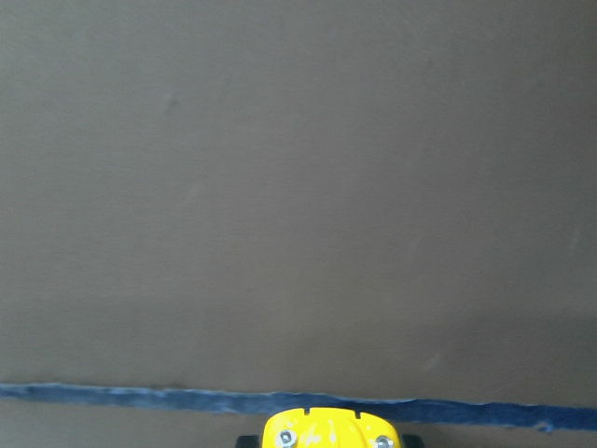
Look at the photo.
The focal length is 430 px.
**What depth does the camera see the spot at (157, 43) at?
[A] 0.318 metres
[B] 0.219 metres
[C] 0.151 metres
[D] 0.463 metres**
C

**Tell me how far into the scene the spot at (448, 156) sits, measured from the camera.
[A] 0.078 metres
[B] 0.159 metres**
B

**What depth does the camera see the spot at (391, 163) at?
[A] 0.322 metres
[B] 0.158 metres**
B

**Along the viewing direction, how far away is the spot at (336, 222)?
[A] 0.524 metres
[B] 0.289 metres
[C] 0.159 metres
[D] 0.949 metres**
C

**Give me the direct distance from the spot at (448, 156) to the spot at (271, 271).
[A] 0.038 metres
[B] 0.077 metres**
B

**Could you tell me how far apart the spot at (336, 222) and the spot at (577, 371) really are?
[A] 0.112 metres
[B] 0.052 metres**
A

